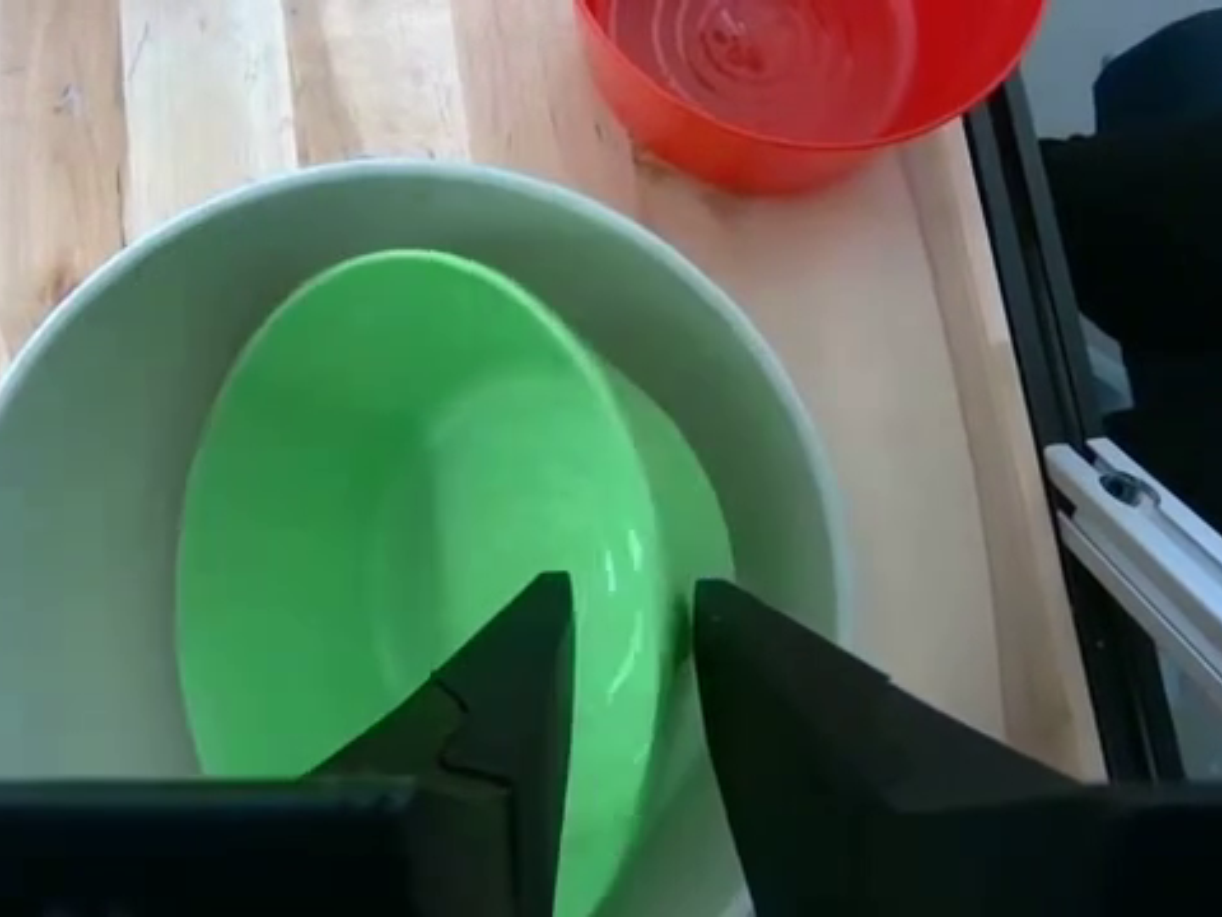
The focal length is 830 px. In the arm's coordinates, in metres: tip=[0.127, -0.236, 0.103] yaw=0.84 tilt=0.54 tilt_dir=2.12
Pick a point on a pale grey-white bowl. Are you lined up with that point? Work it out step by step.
Pale grey-white bowl: pixel (47, 459)
Where the gripper would land: (535, 609)
Error right in the picture ≈ -0.091 m
Error up in the picture ≈ 0.026 m
Picture right, in the arm's axes = (cos(yaw), sin(yaw)) = (cos(0.84), sin(0.84)) = (0.667, 0.745)
Picture up, in the arm's axes = (-sin(yaw), cos(yaw)) = (-0.745, 0.667)
Move = error right · picture right + error up · picture up = -0.091 · (0.667, 0.745) + 0.026 · (-0.745, 0.667) = (-0.080, -0.050) m
New position = tip + move = (0.127, -0.236) + (-0.080, -0.050) = (0.047, -0.286) m
Length of the move = √((-0.080)² + (-0.050)²) = 0.094 m
Lined up (within 0.02 m)? 0.094 ≥ 0.02, so no
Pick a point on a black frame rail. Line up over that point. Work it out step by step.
Black frame rail: pixel (1057, 319)
Where the gripper would land: (535, 609)
Error right in the picture ≈ 0.146 m
Error up in the picture ≈ 0.078 m
Picture right, in the arm's axes = (cos(yaw), sin(yaw)) = (cos(0.84), sin(0.84)) = (0.667, 0.745)
Picture up, in the arm's axes = (-sin(yaw), cos(yaw)) = (-0.745, 0.667)
Move = error right · picture right + error up · picture up = 0.146 · (0.667, 0.745) + 0.078 · (-0.745, 0.667) = (0.039, 0.161) m
New position = tip + move = (0.127, -0.236) + (0.039, 0.161) = (0.166, -0.075) m
Length of the move = √(0.039² + 0.161²) = 0.166 m
Lined up before moving (within 0.02 m)? 0.166 ≥ 0.02, so no
